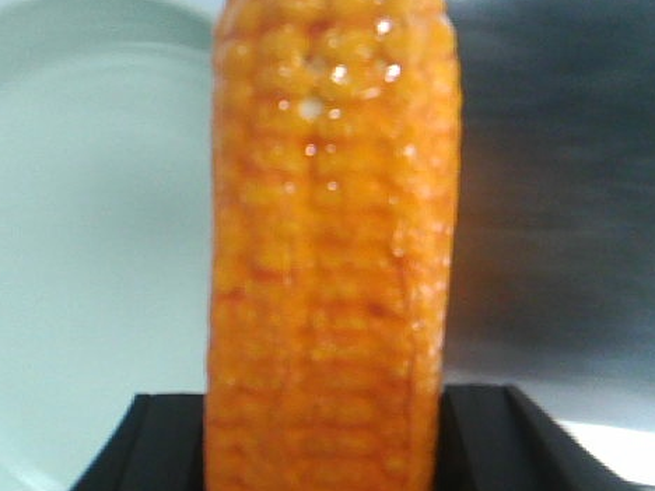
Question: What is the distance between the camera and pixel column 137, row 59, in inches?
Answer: 9.1 inches

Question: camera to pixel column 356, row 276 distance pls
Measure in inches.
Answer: 3.3 inches

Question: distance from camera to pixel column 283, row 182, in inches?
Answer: 3.3 inches

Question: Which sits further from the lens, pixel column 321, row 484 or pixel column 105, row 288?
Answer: Pixel column 105, row 288

